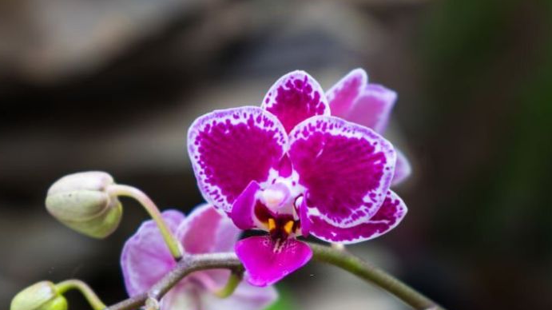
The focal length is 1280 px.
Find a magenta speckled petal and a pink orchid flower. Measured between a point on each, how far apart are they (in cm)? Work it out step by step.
Magenta speckled petal: pixel (341, 168), depth ≈ 37.5 cm
Pink orchid flower: pixel (298, 170), depth ≈ 37.9 cm
Offset in the image plane ≈ 1.3 cm
Depth offset = 37.9 − 37.5 = 0.4 cm
Distance = √(offset in the image plane² + depth offset²) = √(1.3² + 0.4²) = 1.4 cm
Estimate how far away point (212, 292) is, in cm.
41.4
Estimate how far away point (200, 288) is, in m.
0.416
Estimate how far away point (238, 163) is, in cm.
37.9
